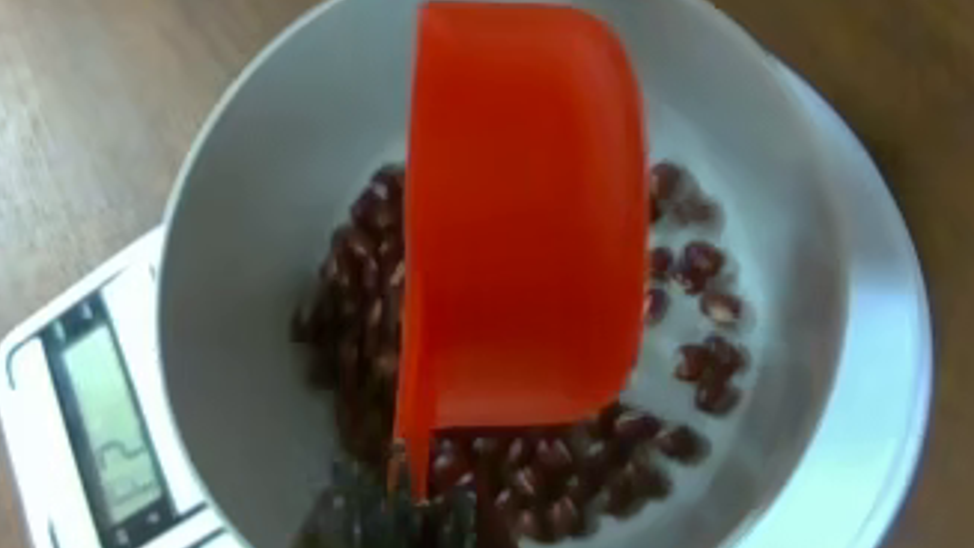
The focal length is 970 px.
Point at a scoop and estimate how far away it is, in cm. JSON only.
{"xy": [525, 195], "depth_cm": 10.7}
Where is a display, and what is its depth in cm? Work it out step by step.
Location: (102, 388)
Edges: (86, 334), (137, 511)
Size in the image = sqrt((137 - 86)^2 + (511 - 334)^2) = 184 px
True size ≈ 4.9 cm
Depth = focal length * true size / size in the image = 970 * 4.9 / 184 = 25.8 cm
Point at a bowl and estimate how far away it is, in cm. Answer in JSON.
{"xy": [305, 129], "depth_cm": 20.0}
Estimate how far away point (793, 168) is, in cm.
15.9
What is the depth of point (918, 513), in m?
0.20
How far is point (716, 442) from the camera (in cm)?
18.0
